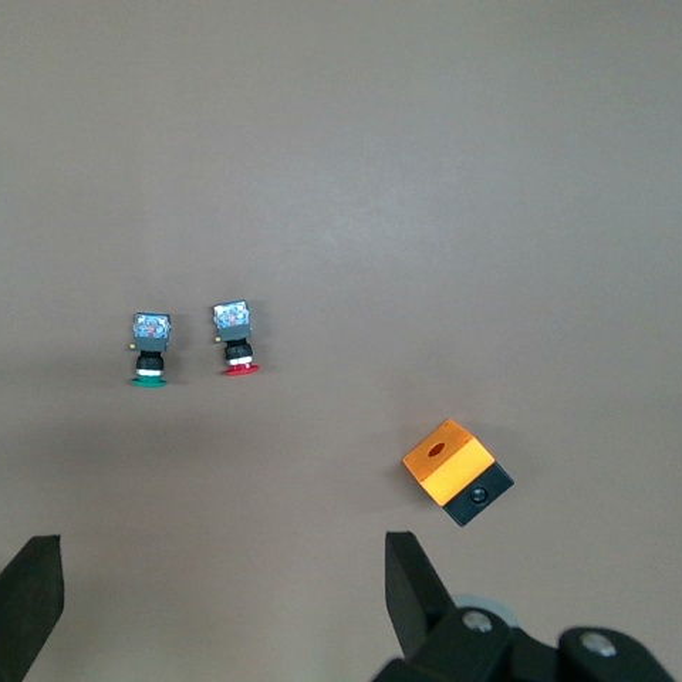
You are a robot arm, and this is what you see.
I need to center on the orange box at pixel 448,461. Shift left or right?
Right

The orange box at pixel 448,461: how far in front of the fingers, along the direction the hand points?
369 millimeters

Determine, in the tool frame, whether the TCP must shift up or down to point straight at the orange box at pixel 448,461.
Down

